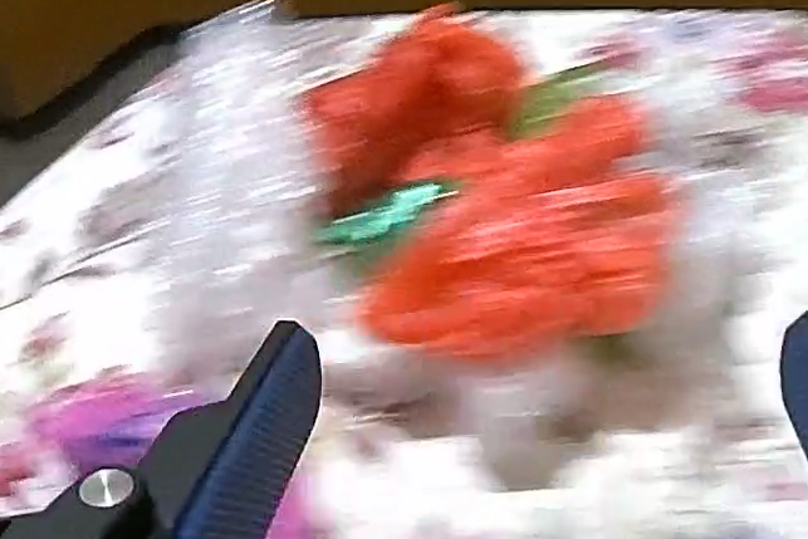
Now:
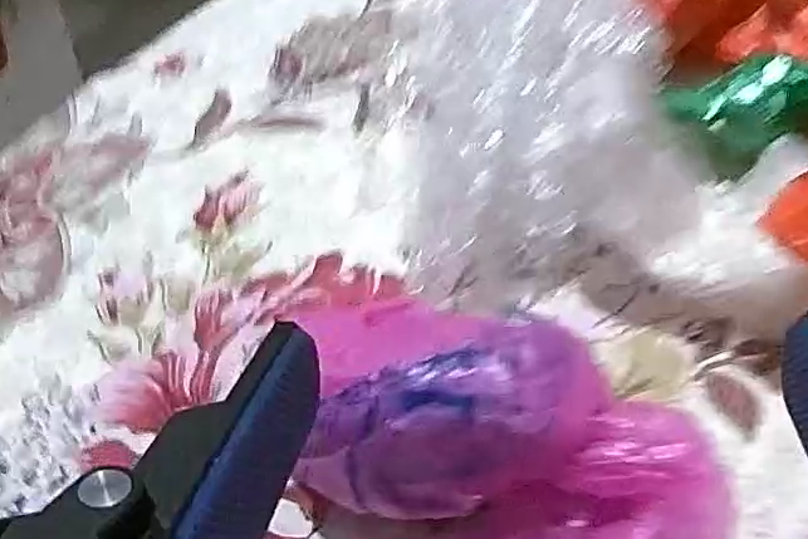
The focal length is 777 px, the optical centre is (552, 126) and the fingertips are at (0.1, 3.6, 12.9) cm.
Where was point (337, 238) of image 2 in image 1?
[123, 354]
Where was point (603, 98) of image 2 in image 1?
[271, 237]
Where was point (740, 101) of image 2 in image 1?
[379, 224]
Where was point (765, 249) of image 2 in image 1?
[366, 337]
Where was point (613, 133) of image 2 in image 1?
[277, 262]
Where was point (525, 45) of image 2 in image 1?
[220, 203]
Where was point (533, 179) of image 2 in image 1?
[227, 301]
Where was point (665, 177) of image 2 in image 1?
[310, 291]
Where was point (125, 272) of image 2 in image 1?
out of view
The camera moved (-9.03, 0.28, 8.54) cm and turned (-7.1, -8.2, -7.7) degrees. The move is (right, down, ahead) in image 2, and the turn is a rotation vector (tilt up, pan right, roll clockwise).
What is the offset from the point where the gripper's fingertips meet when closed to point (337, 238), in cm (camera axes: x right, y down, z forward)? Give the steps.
In image 1: (123, 354)
Lens distortion: too large to triangulate
Estimated depth ≈ 25.5 cm
Right of the camera ≈ -7.3 cm
Down from the camera ≈ 3.8 cm
Offset = (right, down, depth) - fingertips = (-7.3, 3.8, 25.5) - (0.1, 3.6, 12.9) = (-7.4, 0.2, 12.6) cm
Between the fingers? no
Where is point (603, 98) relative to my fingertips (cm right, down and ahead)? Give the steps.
In image 1: (271, 237)
Lens distortion: too large to triangulate
Estimated depth ≈ 21.7 cm
Right of the camera = (x - centre x) × depth / focal length = (603 - 552) × 21.7 / 777 = 1.4 cm
Down from the camera = (y - centre y) × depth / focal length = (98 - 126) × 21.7 / 777 = -0.8 cm
Offset = (right, down, depth) - fingertips = (1.4, -0.8, 21.7) - (0.1, 3.6, 12.9) = (1.3, -4.4, 8.8) cm
Between the fingers? no
